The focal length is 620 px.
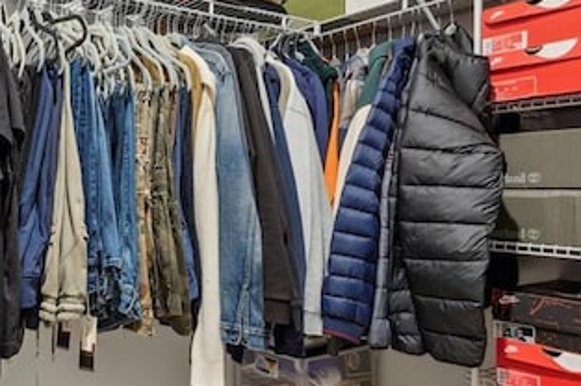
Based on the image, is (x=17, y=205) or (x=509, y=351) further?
(x=509, y=351)

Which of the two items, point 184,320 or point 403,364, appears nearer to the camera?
point 184,320

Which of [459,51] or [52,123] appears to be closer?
[52,123]

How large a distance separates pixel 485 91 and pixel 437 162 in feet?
0.84

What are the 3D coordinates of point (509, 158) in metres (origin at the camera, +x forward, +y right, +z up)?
(1.73, 0.54, 0.08)

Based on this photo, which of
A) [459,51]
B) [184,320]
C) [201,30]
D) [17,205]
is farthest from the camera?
[201,30]

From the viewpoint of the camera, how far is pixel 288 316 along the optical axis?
1521 millimetres

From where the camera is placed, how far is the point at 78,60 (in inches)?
56.1

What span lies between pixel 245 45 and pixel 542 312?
102cm

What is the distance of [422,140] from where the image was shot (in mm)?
1626

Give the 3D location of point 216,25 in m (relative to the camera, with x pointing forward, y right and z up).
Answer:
(2.10, -0.25, 0.55)

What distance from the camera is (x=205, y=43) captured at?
5.75 ft

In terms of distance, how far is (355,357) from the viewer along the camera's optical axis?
2327 mm

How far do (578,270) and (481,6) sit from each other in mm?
794

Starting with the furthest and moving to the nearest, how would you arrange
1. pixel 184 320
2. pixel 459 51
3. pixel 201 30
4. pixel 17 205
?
pixel 201 30, pixel 459 51, pixel 184 320, pixel 17 205

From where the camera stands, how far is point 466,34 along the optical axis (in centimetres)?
199

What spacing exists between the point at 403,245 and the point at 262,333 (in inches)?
16.4

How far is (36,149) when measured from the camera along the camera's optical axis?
1285 mm

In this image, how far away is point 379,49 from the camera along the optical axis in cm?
182

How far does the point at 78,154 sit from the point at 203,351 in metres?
0.56

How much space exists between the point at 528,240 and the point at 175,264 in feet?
2.89

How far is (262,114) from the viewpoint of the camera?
1611 mm

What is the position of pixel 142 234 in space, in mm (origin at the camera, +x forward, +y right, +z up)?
(1435, -354, -99)
